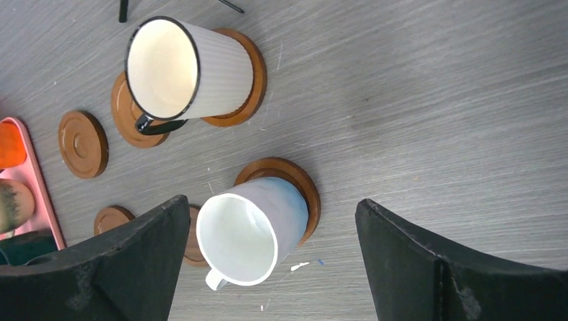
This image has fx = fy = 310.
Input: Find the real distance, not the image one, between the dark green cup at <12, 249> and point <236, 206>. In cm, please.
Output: 46.3 cm
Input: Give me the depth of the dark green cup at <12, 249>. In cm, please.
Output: 51.8 cm
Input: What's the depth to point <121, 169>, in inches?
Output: 18.6 in
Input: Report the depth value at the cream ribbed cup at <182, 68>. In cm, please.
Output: 34.1 cm
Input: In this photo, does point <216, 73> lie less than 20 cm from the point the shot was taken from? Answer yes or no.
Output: No
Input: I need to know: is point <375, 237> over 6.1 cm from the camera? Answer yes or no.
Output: Yes
